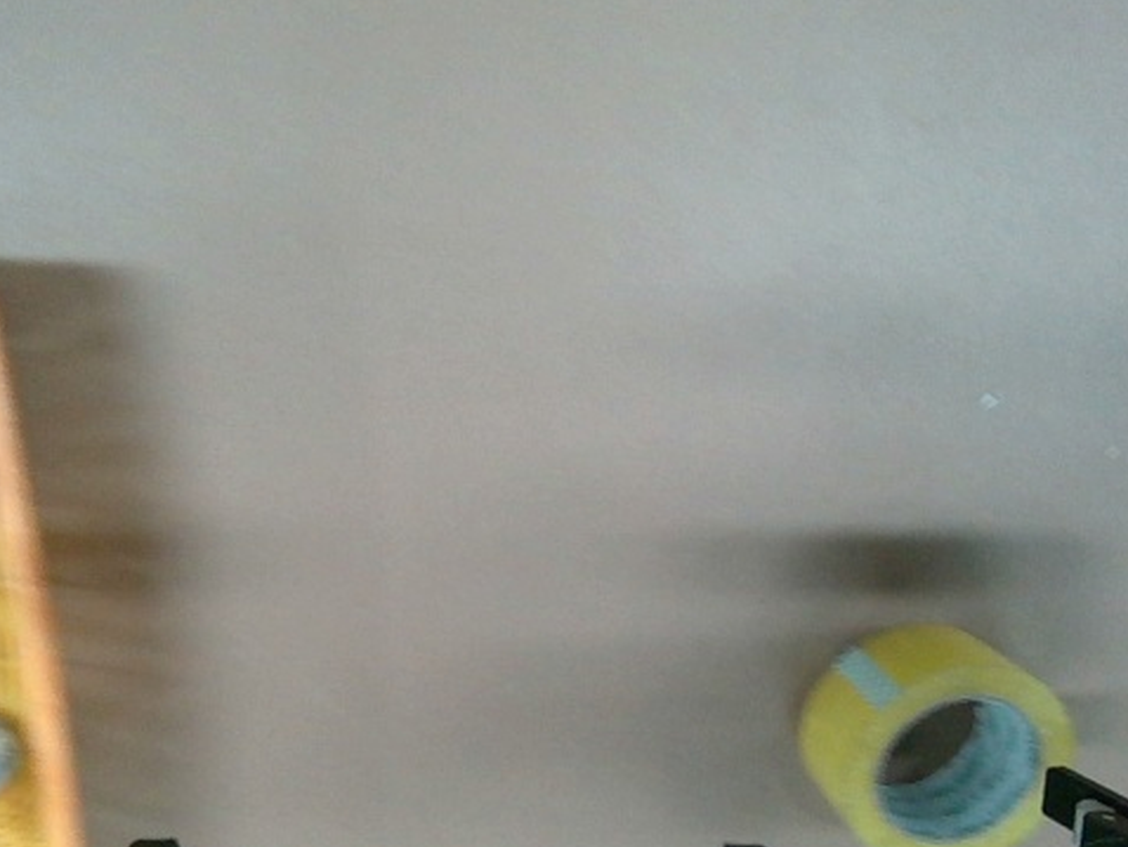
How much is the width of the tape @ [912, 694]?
around 4.6 inches
